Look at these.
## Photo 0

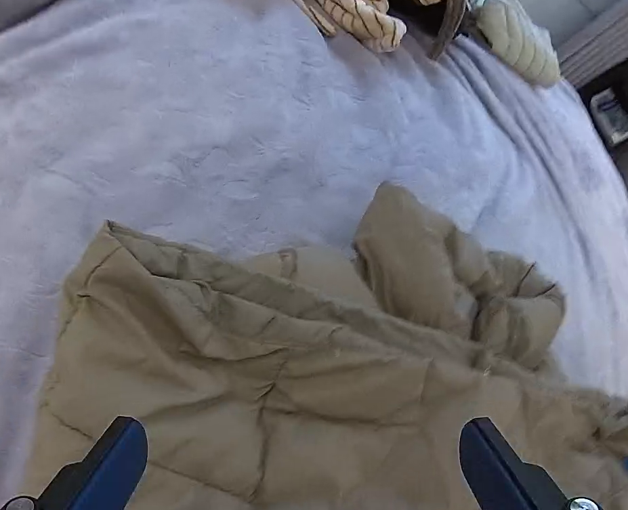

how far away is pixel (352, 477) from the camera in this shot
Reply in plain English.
The distance between the camera and pixel (352, 477) comes out to 23.3 centimeters.
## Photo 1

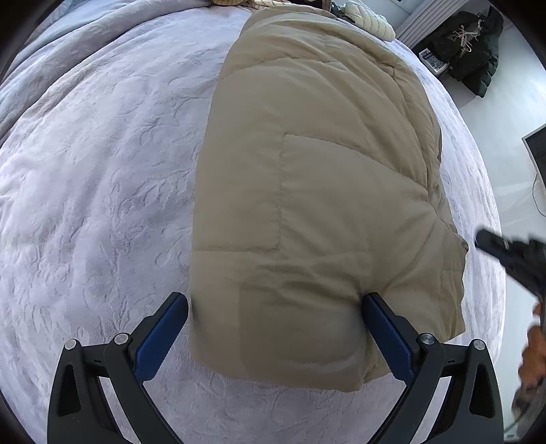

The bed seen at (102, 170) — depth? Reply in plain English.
The z-distance from the camera to the bed seen at (102, 170) is 16.8 centimeters.
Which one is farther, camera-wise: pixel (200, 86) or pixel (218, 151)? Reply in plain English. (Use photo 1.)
Depth comparison of pixel (200, 86) and pixel (218, 151): the farther is pixel (200, 86).
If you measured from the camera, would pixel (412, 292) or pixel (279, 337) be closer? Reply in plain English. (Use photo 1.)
Of pixel (412, 292) and pixel (279, 337), the shallower in depth is pixel (279, 337).
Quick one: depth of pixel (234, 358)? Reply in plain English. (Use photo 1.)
The distance between the camera and pixel (234, 358) comes out to 9.5 centimeters.
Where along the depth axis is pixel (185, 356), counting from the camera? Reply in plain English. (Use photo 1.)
The camera sees pixel (185, 356) at a depth of 14.9 centimeters.
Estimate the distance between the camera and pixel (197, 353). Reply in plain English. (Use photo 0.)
The camera is separated from pixel (197, 353) by 21.9 centimeters.
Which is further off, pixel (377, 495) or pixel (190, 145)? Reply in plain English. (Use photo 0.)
Between pixel (377, 495) and pixel (190, 145), the more distant from the lens is pixel (190, 145).
